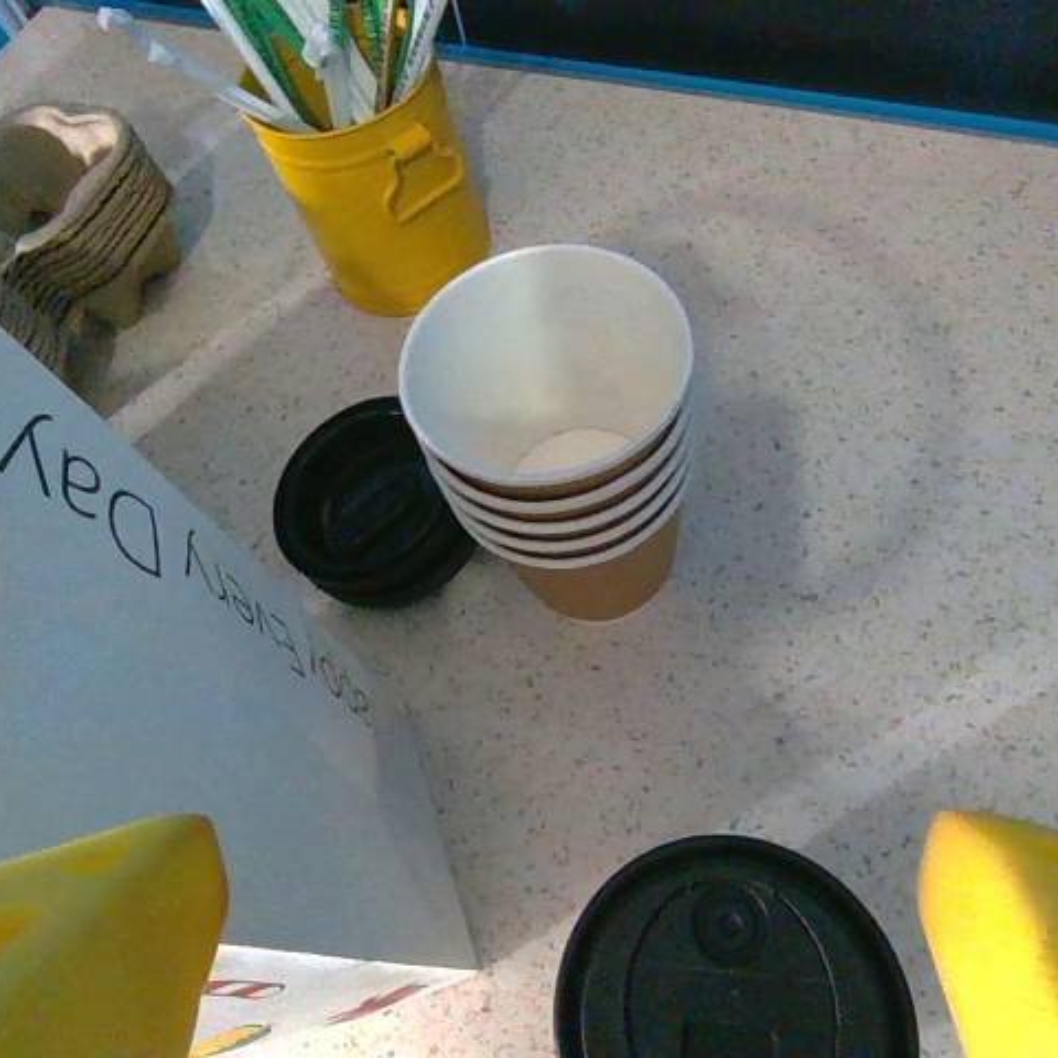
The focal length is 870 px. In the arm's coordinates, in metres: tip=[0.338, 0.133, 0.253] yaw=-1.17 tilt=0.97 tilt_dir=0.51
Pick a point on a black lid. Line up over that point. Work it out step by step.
Black lid: pixel (721, 946)
Going straight down, the gripper lands at: (654, 946)
Offset right in the image ≈ 0.016 m
Offset up in the image ≈ 0.000 m
Image right, in the arm's axes = (cos(yaw), sin(yaw)) = (cos(-1.17), sin(-1.17)) = (0.390, -0.921)
Image up, in the arm's axes = (-sin(yaw), cos(yaw)) = (0.921, 0.390)
Move = offset right · image right + offset up · image up = 0.016 · (0.390, -0.921) + 0.000 · (0.921, 0.390) = (0.006, -0.015) m
Goal = tip + move = (0.338, 0.133) + (0.006, -0.015) = (0.344, 0.118) m
Distance to move = √(0.006² + (-0.015)²) = 0.016 m
Lined up already (within 0.02 m)? 0.016 < 0.02, so yes
